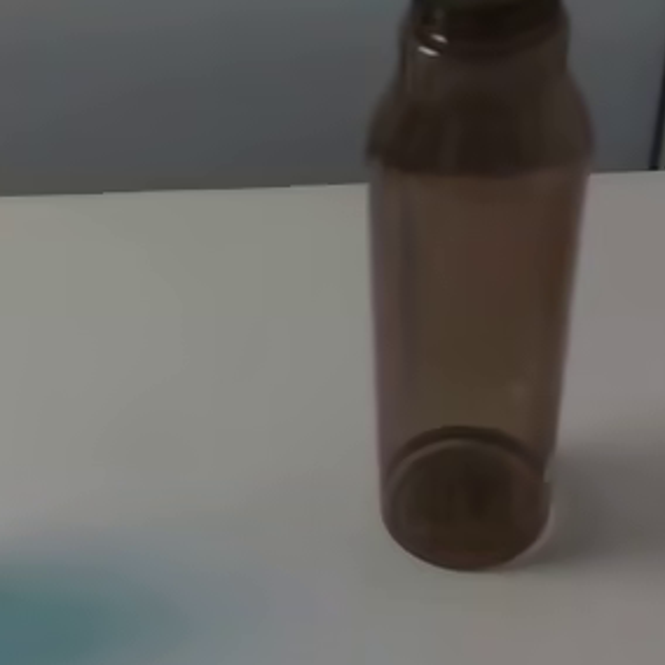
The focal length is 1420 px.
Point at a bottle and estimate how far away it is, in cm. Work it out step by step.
Position in the image: (478, 146)
Endpoints: (373, 245), (577, 245)
Size in pixels = 577 - 373 = 204 px
Real size ≈ 6.1 cm
Distance = focal length · real size / size in pixels = 1420 · 6.1 / 204 = 42.5 cm
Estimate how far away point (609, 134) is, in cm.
82.9
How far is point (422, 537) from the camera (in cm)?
51.5
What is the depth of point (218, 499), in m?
0.552
